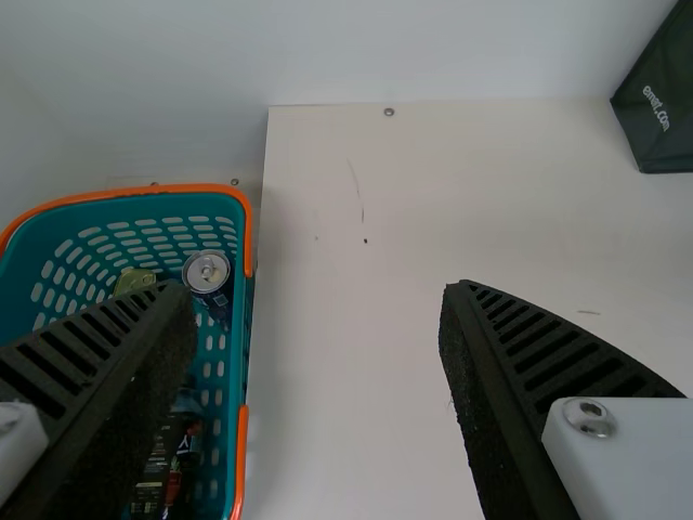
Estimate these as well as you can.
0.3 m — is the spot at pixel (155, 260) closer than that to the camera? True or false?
false
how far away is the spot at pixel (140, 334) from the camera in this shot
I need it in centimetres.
9.4 cm
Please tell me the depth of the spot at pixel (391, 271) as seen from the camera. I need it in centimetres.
48.2 cm
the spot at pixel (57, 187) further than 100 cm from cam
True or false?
false
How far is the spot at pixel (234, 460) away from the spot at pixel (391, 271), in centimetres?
24.9 cm
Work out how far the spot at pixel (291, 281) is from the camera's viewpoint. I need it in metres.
0.480 m
